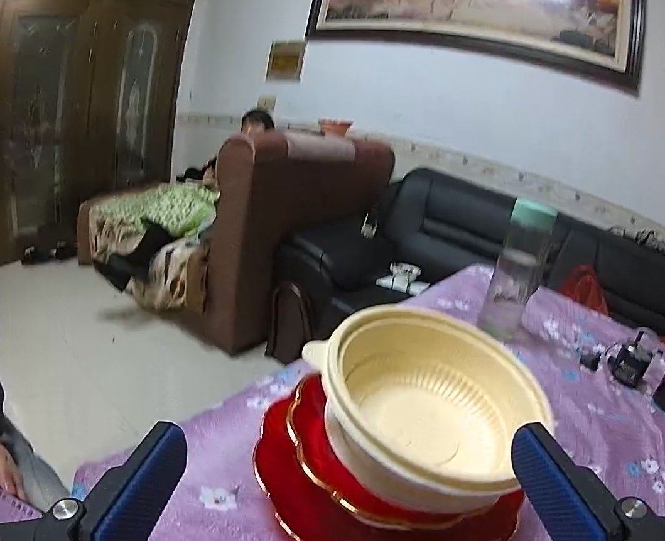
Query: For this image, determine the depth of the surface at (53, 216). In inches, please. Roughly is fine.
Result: around 92 in
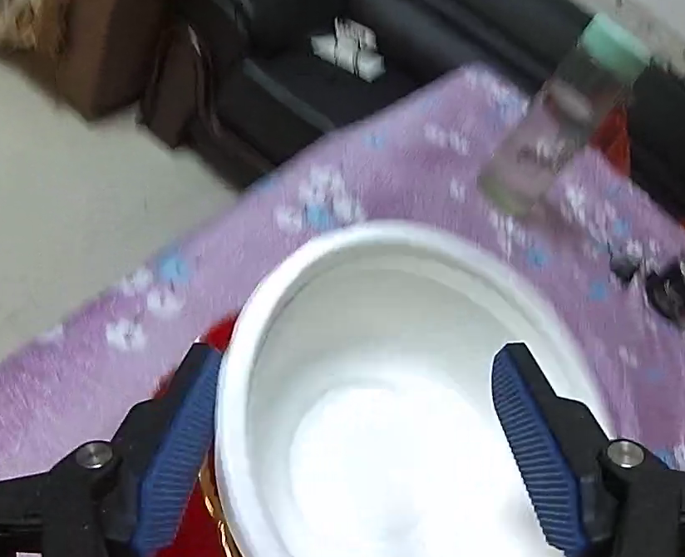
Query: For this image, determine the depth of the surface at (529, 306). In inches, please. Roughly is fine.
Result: around 7 in
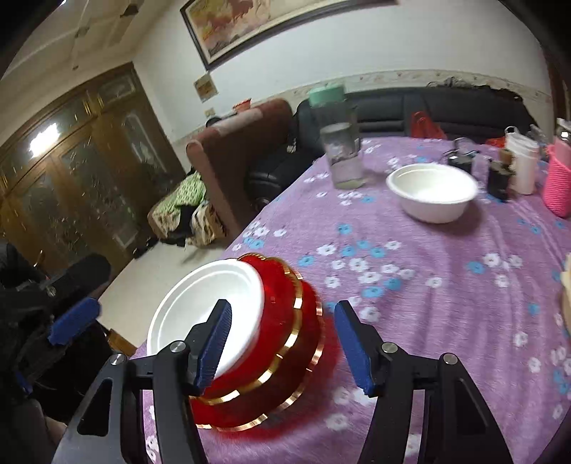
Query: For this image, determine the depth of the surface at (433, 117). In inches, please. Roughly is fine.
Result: around 37 in
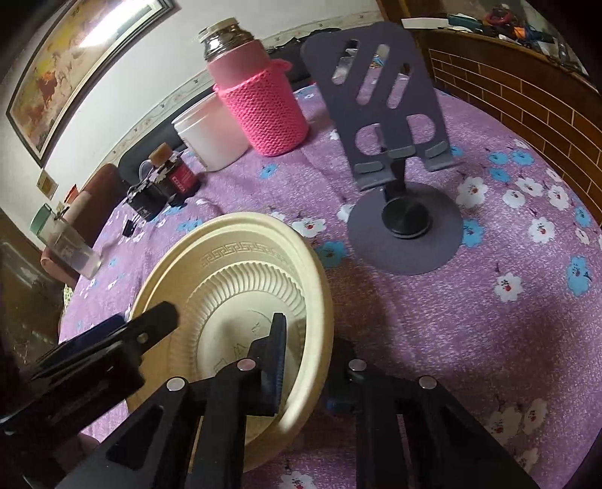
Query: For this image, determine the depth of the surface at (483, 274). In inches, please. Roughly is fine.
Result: around 4 in
